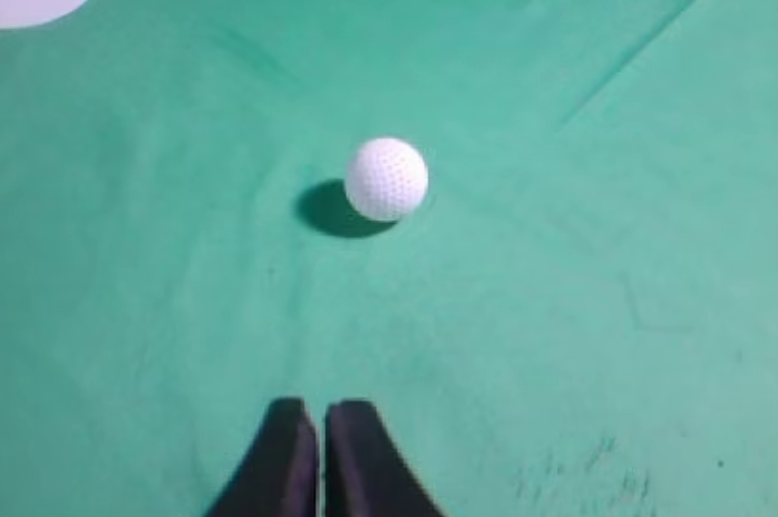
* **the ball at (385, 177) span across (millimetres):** 39
